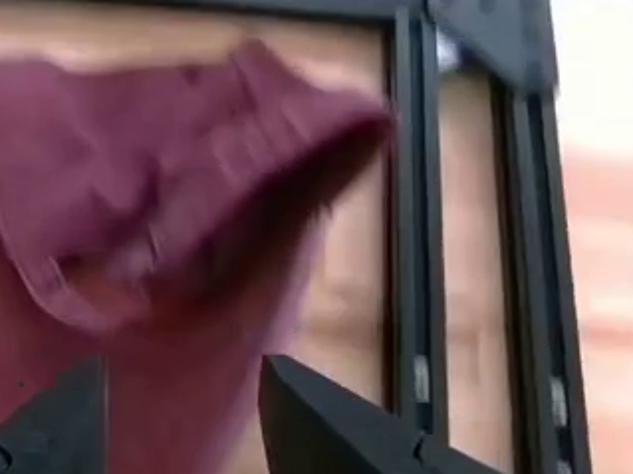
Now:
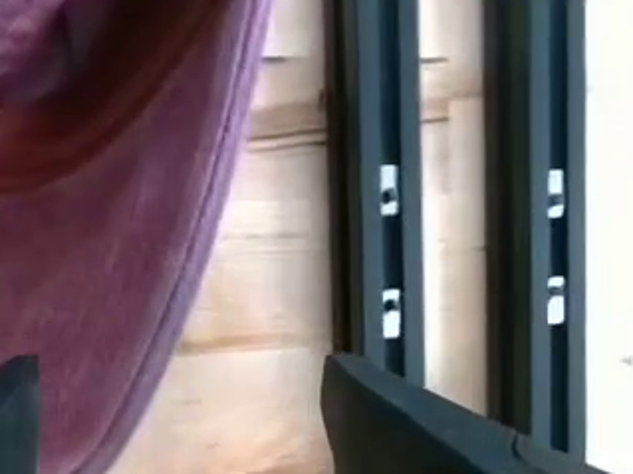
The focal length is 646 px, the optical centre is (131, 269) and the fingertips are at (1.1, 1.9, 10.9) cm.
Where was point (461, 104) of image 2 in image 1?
[488, 338]
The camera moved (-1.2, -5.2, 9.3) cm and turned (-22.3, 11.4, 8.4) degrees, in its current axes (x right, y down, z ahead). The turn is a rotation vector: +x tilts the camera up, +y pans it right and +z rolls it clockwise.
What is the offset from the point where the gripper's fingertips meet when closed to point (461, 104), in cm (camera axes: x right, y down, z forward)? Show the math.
In image 1: (488, 338)
Lens distortion: small
With the camera's turn undone = (488, 338) rotated by (22.3, -11.4, -8.4) degrees = (334, 43)
Disparity in x = 334 - 461 = -127 px
Pixels from centre = 334 - 131 = 203 px
Depth = (focal length * move right - pixels from centre * move ahead) / disparity = (646 * (-1.2) - 203 * 9.3) / (-127) = (-775.2 - 1887.9) / (-127) = -2663.1 / (-127) = 21.0 cm
Right of the camera = (x - centre x) * depth / focal length = (461 - 131) * 21.0 / 646 = 10.7 cm
Down from the camera = (y - centre y) * depth / focal length = (104 - 269) * 21.0 / 646 = -5.4 cm
Offset = (right, down, depth) - fingertips = (10.7, -5.4, 21.0) - (1.1, 1.9, 10.9) = (9.6, -7.3, 10.1) cm
Is that point where the fingertips would close? no
